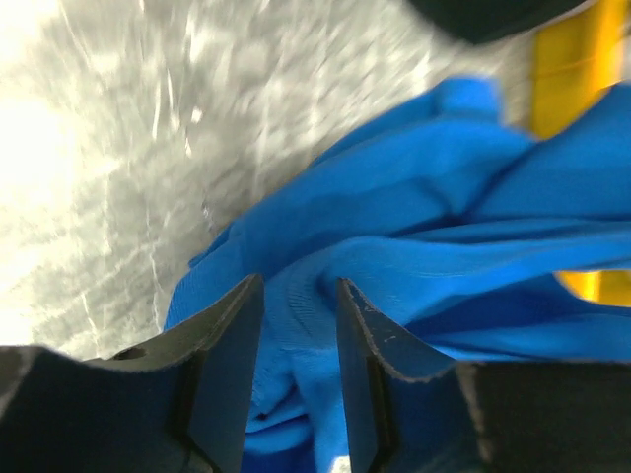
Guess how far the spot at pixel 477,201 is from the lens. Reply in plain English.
The z-distance from the camera to the spot at pixel 477,201 is 0.216 m.
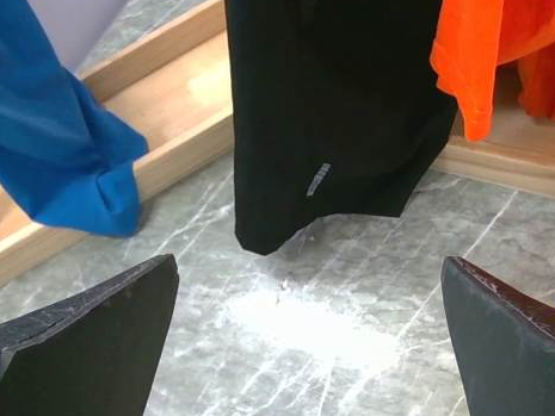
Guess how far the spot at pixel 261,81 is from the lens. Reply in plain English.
The z-distance from the camera to the spot at pixel 261,81 is 0.322 m.
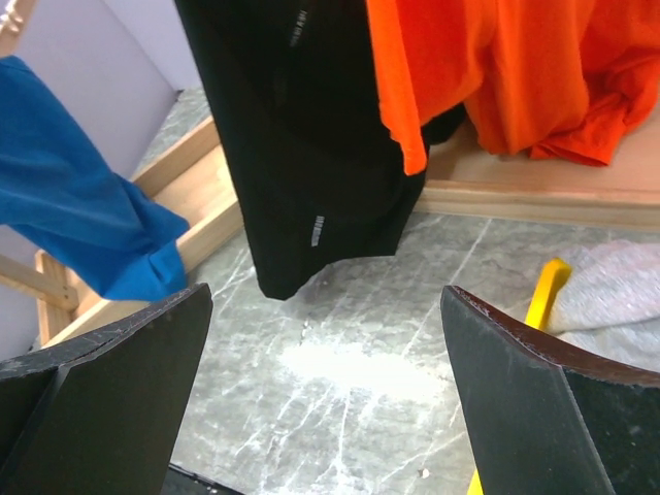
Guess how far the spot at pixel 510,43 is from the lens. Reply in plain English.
The z-distance from the camera to the spot at pixel 510,43 is 0.304 m.
